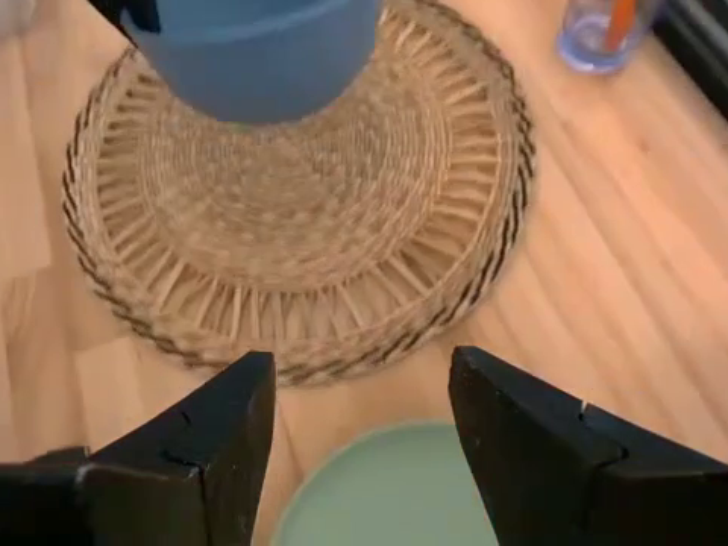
**Question:** Estimate the true distance between the spot at 557,112 and the spot at 390,329. I need it in cm.
**Answer:** 22.5

**Question:** is the spot at 611,49 closer than 20 cm to the camera
**Answer:** Nope.

**Question:** I want to know how far the spot at 179,308 is from the camera. I need it in cm.
**Answer:** 34.9

